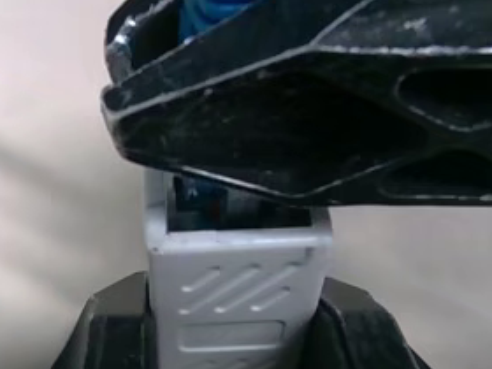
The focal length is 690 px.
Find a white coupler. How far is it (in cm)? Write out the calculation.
Location: (234, 336)
Edges: (150, 286), (320, 286)
Apparent size = 320 - 150 = 170 px
True size ≈ 2.0 cm
Depth = focal length * true size / apparent size = 690 * 2.0 / 170 = 8.1 cm
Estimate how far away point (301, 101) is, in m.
0.062
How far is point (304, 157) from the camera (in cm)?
6.7
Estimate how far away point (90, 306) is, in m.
0.085
